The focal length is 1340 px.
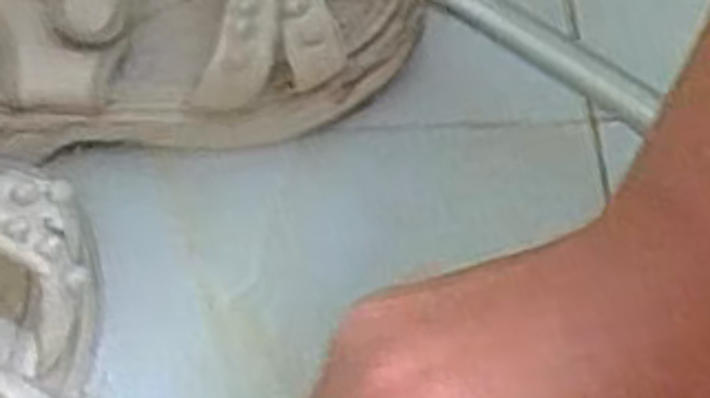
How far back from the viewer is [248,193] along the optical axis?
471 mm

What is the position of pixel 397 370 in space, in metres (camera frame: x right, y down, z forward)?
(0.007, 0.030, 0.239)

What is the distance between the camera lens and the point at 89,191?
1.487ft

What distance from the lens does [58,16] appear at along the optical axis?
46.6 centimetres

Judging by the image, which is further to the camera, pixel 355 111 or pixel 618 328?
pixel 355 111

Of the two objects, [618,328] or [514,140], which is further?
[514,140]

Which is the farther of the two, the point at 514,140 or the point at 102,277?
the point at 514,140

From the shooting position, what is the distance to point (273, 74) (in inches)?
18.70

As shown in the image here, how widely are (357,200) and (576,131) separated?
3.13 inches

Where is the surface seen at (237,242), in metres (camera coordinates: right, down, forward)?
(-0.040, 0.015, 0.458)

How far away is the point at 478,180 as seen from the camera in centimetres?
47.6

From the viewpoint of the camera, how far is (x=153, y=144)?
0.474 meters

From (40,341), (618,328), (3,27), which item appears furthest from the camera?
(3,27)

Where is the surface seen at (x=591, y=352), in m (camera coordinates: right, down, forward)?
(0.042, 0.027, 0.241)

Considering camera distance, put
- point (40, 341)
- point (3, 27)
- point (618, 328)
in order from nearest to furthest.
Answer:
point (618, 328)
point (40, 341)
point (3, 27)

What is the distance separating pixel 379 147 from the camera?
48.0cm

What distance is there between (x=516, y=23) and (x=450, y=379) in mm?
257

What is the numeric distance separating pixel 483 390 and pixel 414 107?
0.255 m

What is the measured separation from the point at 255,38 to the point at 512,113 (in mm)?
95

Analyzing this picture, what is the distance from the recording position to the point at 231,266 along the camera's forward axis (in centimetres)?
44.9

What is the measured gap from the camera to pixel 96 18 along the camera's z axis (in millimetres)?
468

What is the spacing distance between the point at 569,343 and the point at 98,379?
0.684 ft

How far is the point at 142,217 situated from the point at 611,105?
16.2 cm
